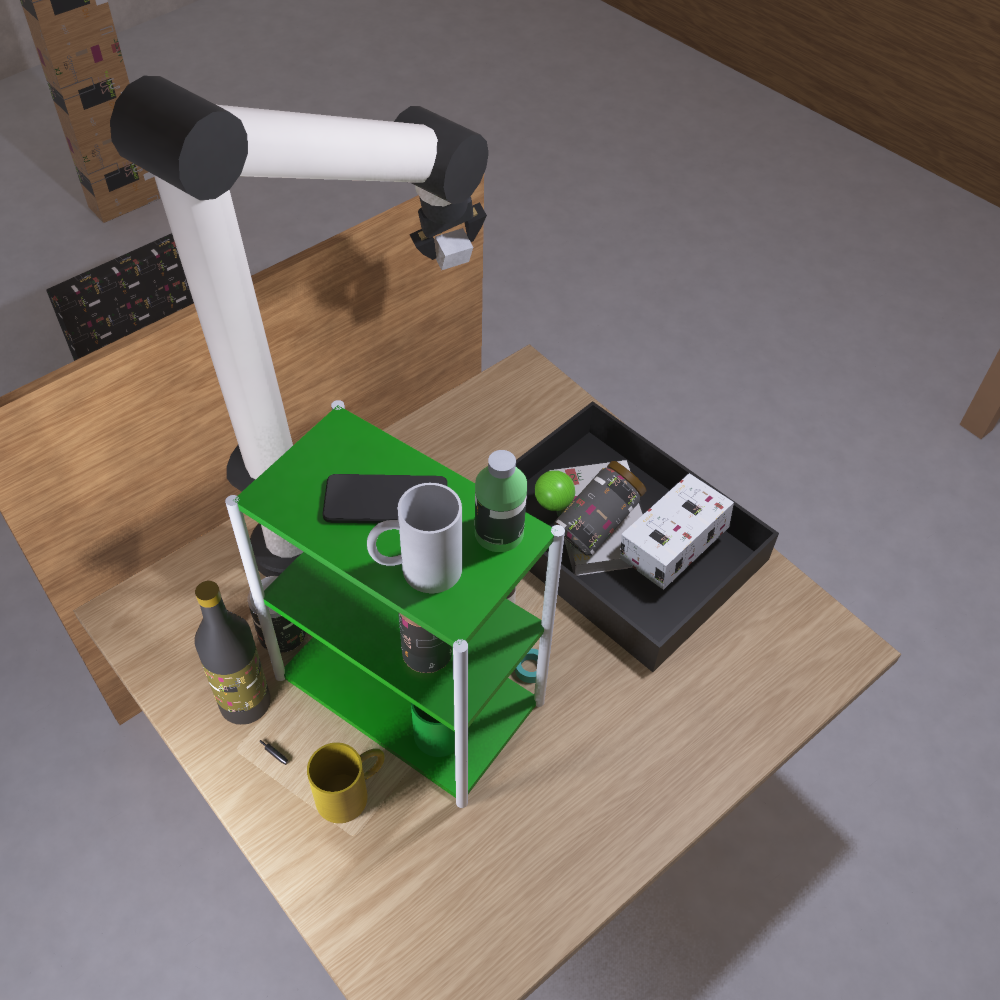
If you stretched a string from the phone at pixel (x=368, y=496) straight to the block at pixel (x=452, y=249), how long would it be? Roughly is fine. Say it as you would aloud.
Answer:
Fifty-six centimetres
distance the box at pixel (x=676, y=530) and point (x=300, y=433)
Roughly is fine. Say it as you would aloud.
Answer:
Seventy-seven centimetres
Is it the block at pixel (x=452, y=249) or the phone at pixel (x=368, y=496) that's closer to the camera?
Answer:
The phone
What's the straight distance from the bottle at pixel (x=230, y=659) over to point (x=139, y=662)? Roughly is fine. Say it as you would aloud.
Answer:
Twenty-eight centimetres
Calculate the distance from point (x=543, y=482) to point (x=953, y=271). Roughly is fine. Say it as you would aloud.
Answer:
Two hundred five centimetres
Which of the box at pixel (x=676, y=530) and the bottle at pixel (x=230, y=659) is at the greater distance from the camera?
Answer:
The box
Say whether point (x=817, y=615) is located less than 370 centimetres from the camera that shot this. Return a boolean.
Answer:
True
